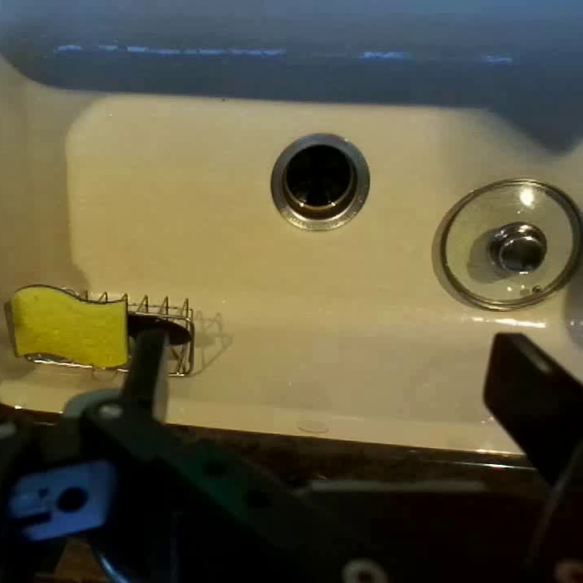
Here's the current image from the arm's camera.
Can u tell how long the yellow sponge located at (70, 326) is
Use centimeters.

11.9 cm.

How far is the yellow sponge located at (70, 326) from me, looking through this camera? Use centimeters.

60.6 cm.

